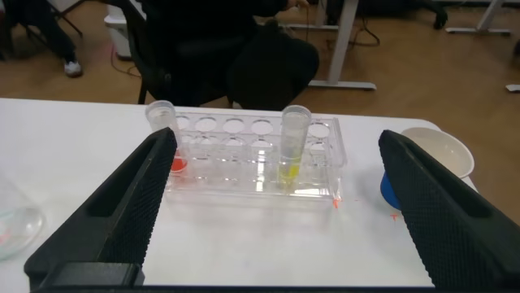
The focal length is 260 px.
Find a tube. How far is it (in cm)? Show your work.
Position in the image: (293, 150)
Opposite edges: (280, 148), (303, 150)
Size in pixels = √((303 − 280)² + (150 − 148)²) = 23 px
Actual size ≈ 2.6 cm
Distance from the camera = focal length × actual size / size in pixels = 260 × 2.6 / 23 = 29.4 cm
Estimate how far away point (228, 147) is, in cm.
33.6
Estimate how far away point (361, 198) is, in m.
0.351
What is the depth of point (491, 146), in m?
1.400
